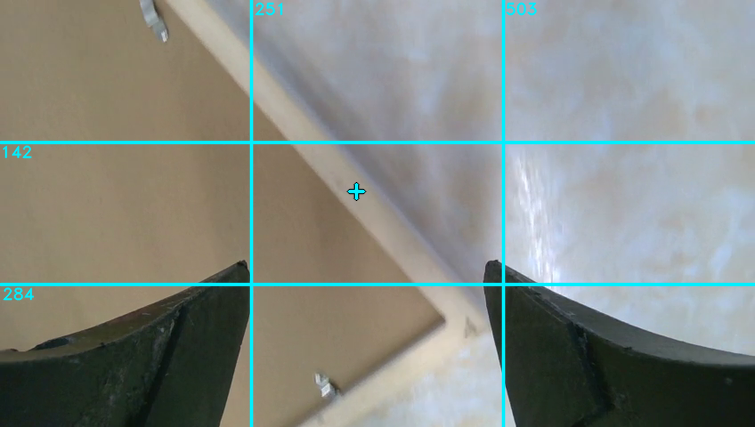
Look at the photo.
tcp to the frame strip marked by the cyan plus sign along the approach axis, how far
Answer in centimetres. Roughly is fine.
About 6 centimetres, forward only.
